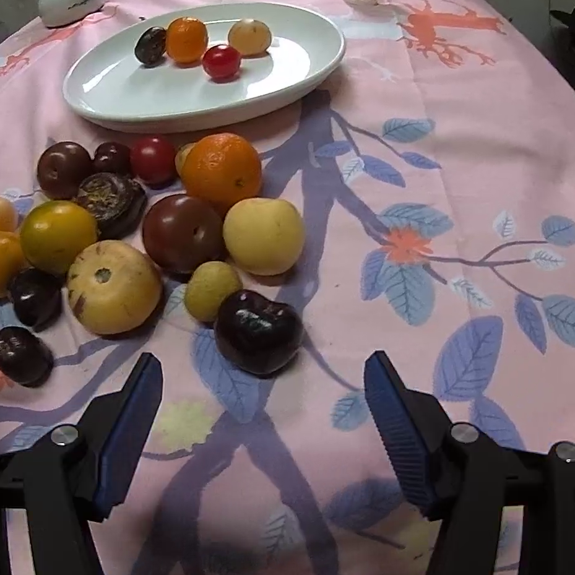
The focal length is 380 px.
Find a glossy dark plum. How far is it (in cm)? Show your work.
Pixel: (259, 332)
Edge pixels: (216, 318), (297, 350)
Size in the image = sqrt((297 - 216)^2 + (350 - 318)^2) = 87 px
Actual size ≈ 3.6 cm
Distance from the camera = focal length * actual size / size in the image = 380 * 3.6 / 87 = 15.7 cm
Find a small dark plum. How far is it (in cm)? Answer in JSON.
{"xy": [20, 356], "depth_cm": 15.0}
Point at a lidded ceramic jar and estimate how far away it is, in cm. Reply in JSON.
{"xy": [71, 2], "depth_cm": 49.6}
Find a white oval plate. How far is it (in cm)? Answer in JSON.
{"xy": [147, 121], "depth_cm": 22.7}
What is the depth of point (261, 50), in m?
0.318
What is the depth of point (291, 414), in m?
0.148
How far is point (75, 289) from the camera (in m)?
0.158
